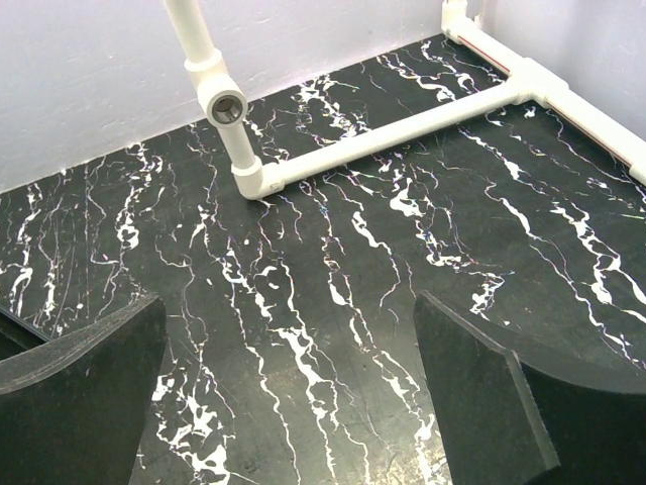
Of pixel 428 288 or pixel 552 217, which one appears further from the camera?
pixel 552 217

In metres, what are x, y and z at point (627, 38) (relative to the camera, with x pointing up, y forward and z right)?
(0.215, 0.480, 0.321)

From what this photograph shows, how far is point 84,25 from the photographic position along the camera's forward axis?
0.506 meters

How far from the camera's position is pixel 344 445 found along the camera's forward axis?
33.3 centimetres

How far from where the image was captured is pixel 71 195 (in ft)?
1.857

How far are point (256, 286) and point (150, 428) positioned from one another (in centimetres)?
15.8

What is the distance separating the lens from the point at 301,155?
55.1 cm

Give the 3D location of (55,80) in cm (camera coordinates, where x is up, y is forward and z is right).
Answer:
(20.5, 53.2, -34.0)

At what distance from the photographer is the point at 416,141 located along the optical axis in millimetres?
536

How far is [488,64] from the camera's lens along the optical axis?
2.027 feet

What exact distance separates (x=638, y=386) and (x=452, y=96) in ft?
1.863

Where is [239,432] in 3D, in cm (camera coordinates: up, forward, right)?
(-15.4, 34.8, -6.8)

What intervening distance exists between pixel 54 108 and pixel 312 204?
1.214ft

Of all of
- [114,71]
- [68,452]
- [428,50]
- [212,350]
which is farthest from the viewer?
[428,50]

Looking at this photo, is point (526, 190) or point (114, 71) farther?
point (114, 71)

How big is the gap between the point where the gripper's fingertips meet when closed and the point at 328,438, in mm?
231

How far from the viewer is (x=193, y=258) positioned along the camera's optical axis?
18.45 inches

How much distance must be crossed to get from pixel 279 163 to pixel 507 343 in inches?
18.73

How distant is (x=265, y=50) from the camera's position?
61.3 centimetres

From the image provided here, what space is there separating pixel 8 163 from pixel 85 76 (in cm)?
16.8

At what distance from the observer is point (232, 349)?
396mm

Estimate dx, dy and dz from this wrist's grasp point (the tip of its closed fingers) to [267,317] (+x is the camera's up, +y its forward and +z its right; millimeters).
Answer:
(-50, 263, -41)

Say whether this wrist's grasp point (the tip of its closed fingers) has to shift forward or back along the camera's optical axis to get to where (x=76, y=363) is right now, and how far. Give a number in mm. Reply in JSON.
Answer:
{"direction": "back", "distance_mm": 63}

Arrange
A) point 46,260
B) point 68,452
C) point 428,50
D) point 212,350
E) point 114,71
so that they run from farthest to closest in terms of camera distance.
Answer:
point 428,50 → point 114,71 → point 46,260 → point 212,350 → point 68,452

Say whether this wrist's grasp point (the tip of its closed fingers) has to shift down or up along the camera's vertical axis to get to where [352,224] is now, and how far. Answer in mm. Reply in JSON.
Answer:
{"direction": "up", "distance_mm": 39}

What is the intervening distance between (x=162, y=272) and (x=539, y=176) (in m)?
0.415

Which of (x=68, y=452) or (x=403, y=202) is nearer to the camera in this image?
(x=68, y=452)
